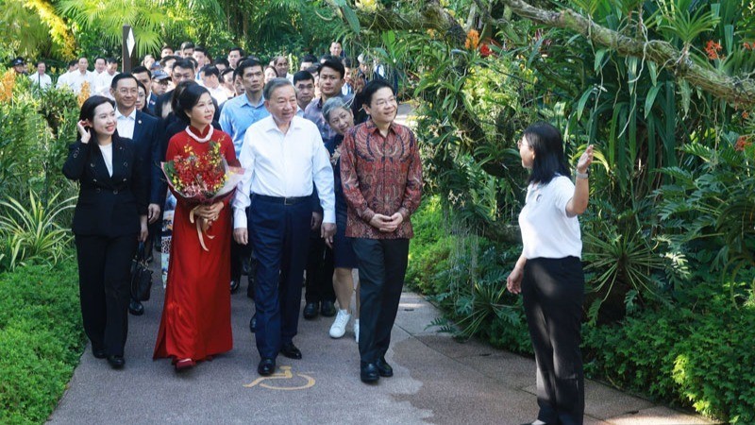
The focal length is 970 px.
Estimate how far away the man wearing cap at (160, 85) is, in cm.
1303.1
